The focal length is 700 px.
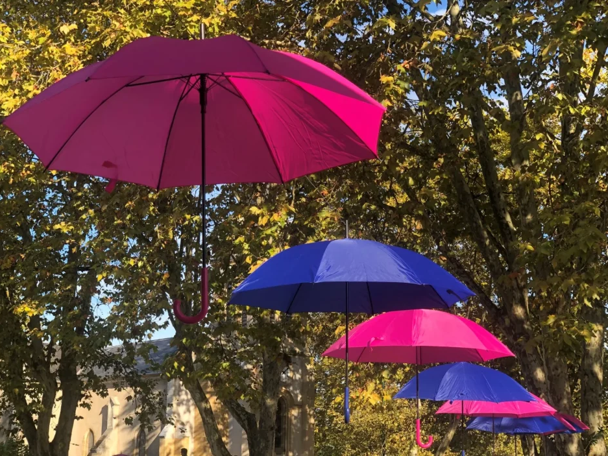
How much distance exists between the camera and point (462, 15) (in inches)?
469

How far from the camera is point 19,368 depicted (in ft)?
65.7

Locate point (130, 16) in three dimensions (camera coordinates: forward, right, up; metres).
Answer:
(11.48, -2.86, 3.50)

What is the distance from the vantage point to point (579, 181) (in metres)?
9.63

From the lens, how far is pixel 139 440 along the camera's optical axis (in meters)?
37.4

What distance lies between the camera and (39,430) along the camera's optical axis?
2085 cm

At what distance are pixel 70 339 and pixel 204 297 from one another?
1370cm

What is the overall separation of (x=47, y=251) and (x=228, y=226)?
698 centimetres

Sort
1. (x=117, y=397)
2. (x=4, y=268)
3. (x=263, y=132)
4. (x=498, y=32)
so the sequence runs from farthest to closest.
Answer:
(x=117, y=397) > (x=4, y=268) > (x=498, y=32) > (x=263, y=132)

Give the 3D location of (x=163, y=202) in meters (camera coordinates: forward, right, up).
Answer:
(15.31, -3.10, 0.56)

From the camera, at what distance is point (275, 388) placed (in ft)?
52.3

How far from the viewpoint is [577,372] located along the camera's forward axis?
1527cm

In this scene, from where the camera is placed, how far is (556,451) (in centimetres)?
1053

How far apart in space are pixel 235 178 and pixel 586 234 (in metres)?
5.41

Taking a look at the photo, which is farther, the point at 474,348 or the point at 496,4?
the point at 496,4

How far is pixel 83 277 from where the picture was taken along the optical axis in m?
16.0

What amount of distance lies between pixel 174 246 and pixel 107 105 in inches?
440

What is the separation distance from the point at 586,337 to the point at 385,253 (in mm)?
4334

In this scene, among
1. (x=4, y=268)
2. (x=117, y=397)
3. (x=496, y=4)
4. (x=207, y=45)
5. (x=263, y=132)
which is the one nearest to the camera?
(x=207, y=45)

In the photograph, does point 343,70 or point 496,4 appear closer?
point 496,4

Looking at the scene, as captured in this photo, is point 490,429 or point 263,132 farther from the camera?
point 490,429

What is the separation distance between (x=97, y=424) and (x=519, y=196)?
3564cm

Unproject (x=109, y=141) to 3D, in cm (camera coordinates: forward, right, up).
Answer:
(445, -124, 56)
